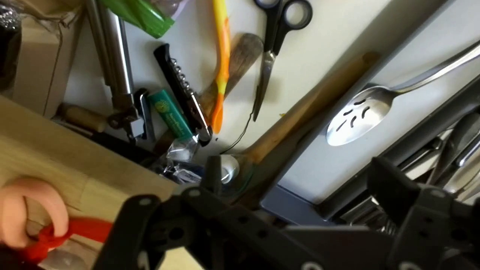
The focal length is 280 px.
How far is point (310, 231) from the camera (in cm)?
9.5
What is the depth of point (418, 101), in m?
0.284
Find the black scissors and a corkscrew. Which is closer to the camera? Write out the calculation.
Black scissors: at (280, 26), depth ~ 26.5 cm
Corkscrew: at (185, 96), depth ~ 31.4 cm
Comparison: 26.5 < 31.4
Closer: black scissors
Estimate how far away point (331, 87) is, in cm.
28.0
